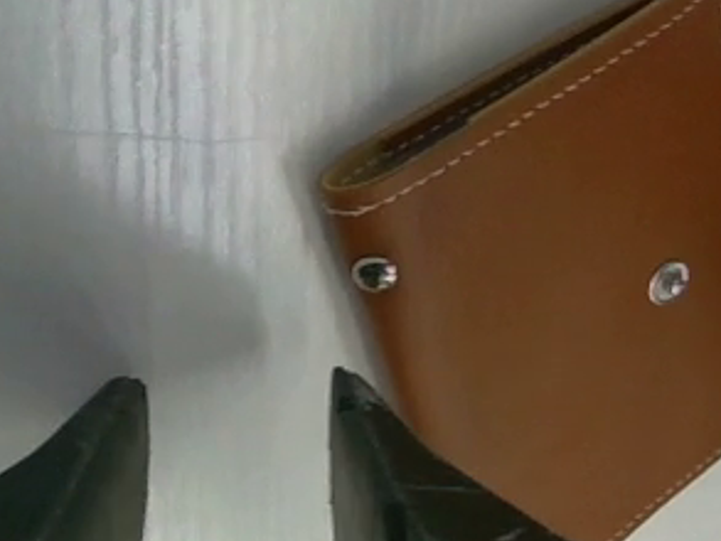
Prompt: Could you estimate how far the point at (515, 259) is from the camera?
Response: Roughly 6.4 inches.

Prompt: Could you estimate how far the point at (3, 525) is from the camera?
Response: Roughly 3.3 inches.

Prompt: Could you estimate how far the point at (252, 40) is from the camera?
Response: Roughly 5.4 inches.

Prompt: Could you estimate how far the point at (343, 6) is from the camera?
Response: Roughly 5.6 inches.

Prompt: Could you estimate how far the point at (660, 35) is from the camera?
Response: Roughly 6.5 inches.

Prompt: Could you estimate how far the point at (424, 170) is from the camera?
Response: Roughly 5.8 inches.

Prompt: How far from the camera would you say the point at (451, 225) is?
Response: Roughly 6.0 inches.

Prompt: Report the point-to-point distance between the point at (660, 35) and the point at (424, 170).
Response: They're about 1.9 inches apart.

